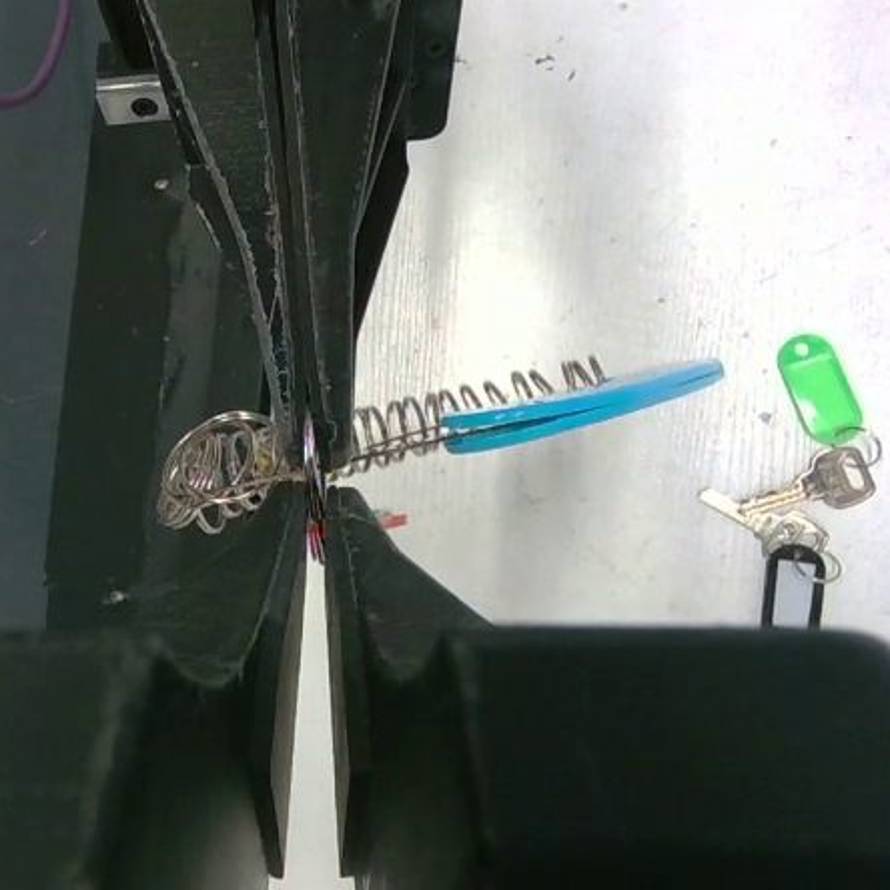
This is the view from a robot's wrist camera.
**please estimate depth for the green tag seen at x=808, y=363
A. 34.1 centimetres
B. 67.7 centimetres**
A.

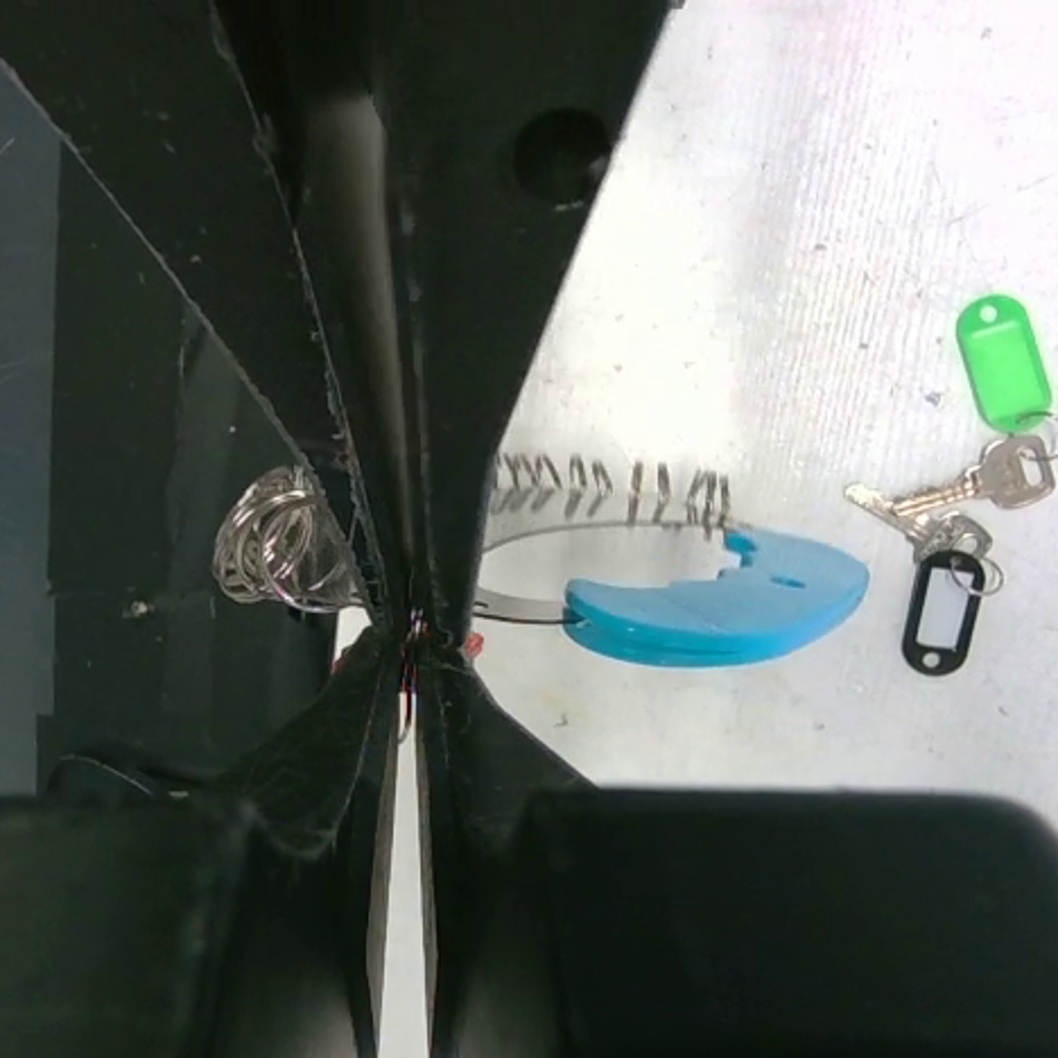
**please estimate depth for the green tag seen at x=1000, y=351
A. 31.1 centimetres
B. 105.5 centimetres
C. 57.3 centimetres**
A.

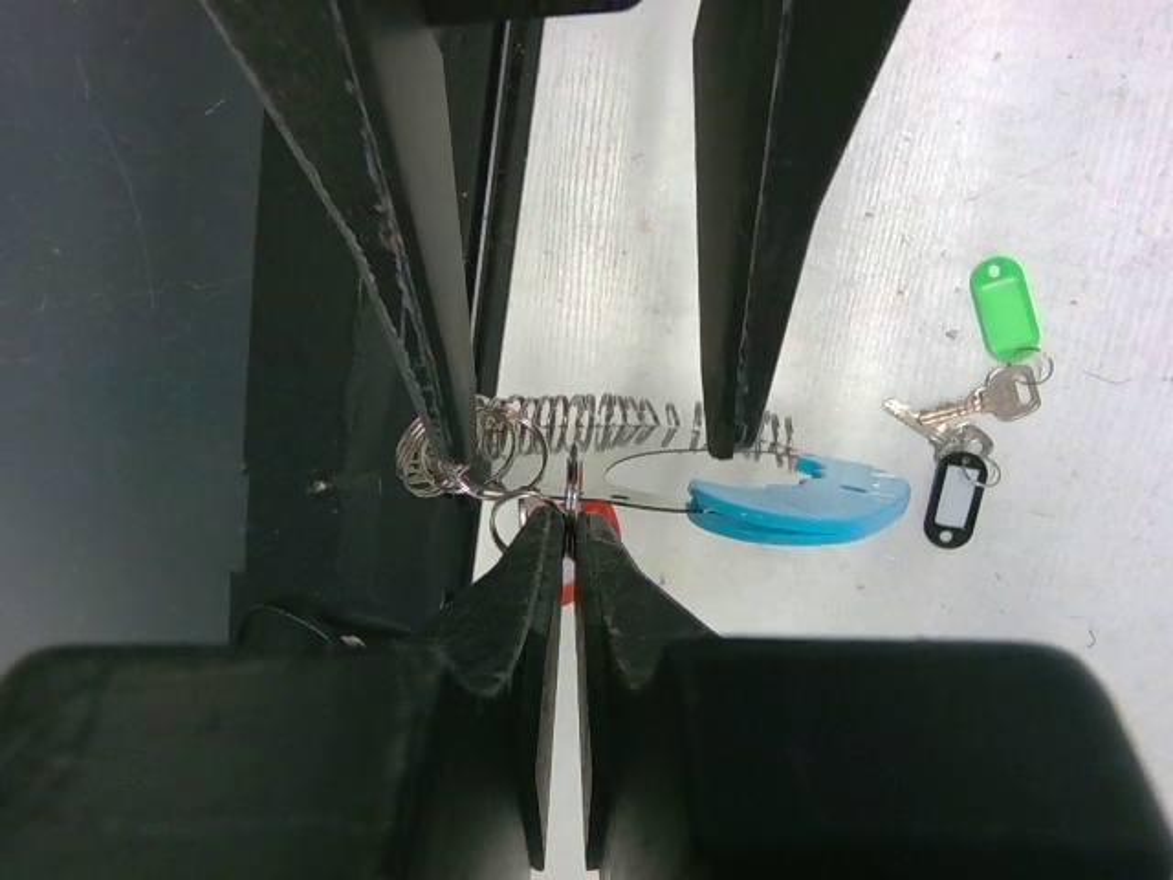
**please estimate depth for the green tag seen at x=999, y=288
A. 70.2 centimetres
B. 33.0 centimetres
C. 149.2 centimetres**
B.

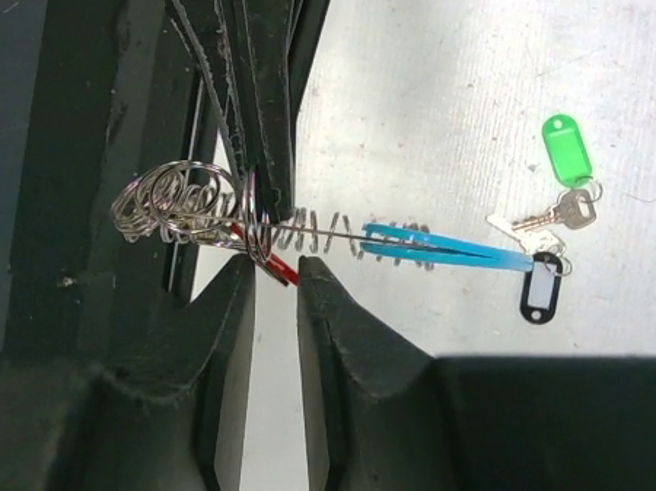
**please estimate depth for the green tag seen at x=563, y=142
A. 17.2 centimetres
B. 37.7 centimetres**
B.

